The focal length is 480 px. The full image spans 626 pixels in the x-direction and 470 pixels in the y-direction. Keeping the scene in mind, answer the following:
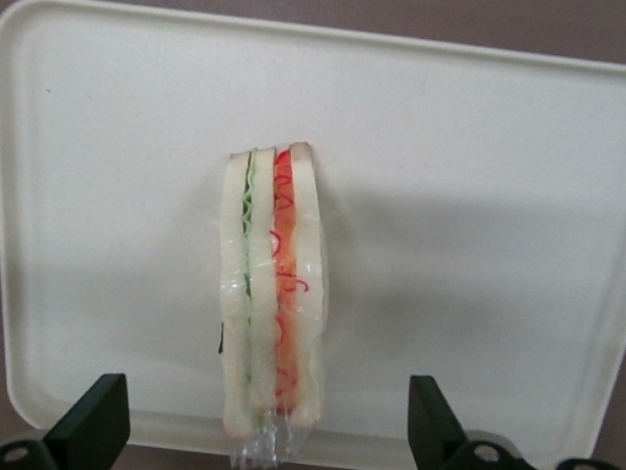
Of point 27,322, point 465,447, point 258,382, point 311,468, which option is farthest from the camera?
point 311,468

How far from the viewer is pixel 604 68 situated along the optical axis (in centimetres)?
25.4

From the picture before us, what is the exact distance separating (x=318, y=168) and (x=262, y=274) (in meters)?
0.083

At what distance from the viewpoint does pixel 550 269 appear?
0.944 ft

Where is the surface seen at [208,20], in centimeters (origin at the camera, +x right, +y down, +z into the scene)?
(-5.6, -11.5, 25.2)

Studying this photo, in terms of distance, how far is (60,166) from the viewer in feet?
0.901

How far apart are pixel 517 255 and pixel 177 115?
0.215 m

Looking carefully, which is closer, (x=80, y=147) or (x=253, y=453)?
(x=253, y=453)

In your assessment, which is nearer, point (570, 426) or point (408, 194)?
point (408, 194)

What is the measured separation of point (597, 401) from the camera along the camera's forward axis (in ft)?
1.016

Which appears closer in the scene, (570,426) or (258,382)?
(258,382)

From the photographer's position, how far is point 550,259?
286mm

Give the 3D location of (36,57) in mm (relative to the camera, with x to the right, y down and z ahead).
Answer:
(-153, -98, 259)

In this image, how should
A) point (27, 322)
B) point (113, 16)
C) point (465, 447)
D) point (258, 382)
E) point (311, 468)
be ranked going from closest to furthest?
point (465, 447) < point (258, 382) < point (113, 16) < point (27, 322) < point (311, 468)

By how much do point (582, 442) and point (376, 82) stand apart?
0.271 meters

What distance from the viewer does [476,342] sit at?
0.301 metres

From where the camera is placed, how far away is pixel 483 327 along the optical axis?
298 mm

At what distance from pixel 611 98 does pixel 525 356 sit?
161 mm

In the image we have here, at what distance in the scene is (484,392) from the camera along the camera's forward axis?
31.0 centimetres

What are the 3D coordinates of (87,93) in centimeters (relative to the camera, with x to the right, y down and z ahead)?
(-12.7, -7.9, 26.4)

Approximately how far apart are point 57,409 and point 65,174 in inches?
6.25

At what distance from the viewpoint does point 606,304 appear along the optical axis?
0.293 m

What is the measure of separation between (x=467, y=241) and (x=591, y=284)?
0.082 metres
